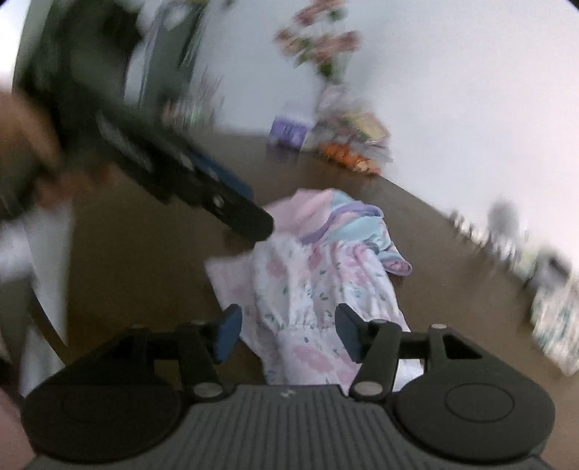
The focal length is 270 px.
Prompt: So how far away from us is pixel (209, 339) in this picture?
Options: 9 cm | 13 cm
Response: 9 cm

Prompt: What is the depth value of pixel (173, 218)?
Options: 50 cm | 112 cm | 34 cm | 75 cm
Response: 34 cm

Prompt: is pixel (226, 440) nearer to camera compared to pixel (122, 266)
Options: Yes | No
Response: Yes

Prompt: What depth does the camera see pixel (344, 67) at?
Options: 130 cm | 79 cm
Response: 79 cm

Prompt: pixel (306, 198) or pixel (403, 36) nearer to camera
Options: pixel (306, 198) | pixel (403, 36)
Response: pixel (306, 198)

